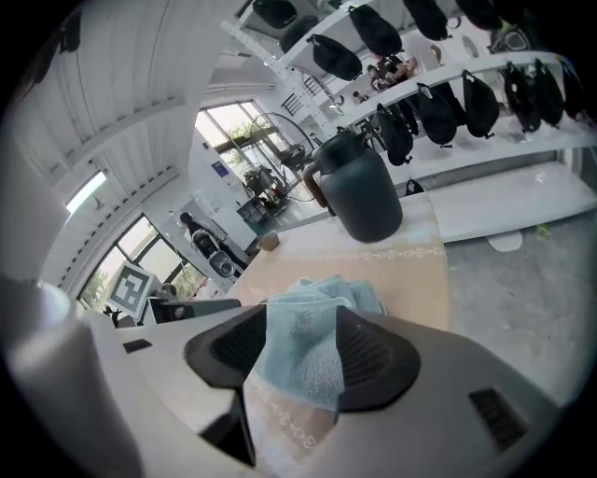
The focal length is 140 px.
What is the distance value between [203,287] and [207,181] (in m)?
2.524

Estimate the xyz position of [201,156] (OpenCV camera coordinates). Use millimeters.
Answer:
(-2644, -2132, 2954)

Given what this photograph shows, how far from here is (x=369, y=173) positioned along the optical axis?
20.7 centimetres

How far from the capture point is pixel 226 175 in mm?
3388

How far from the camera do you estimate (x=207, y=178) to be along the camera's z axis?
304.0 centimetres

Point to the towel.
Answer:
(300,359)

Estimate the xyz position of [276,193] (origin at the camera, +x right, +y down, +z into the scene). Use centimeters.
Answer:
(-73.6, -130.7, 411.4)

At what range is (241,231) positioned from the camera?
3.038 meters

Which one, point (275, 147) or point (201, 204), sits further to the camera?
point (201, 204)

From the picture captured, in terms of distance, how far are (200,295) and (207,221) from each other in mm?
1500

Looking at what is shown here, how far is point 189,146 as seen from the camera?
79.76 inches

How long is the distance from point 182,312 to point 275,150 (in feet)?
3.947

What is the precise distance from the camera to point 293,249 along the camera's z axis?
0.503 m

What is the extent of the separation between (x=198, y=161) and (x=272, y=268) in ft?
13.419

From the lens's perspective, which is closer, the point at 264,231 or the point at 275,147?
the point at 275,147

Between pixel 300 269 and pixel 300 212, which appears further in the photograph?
pixel 300 212

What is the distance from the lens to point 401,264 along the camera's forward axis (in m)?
0.206

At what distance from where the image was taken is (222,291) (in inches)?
90.76
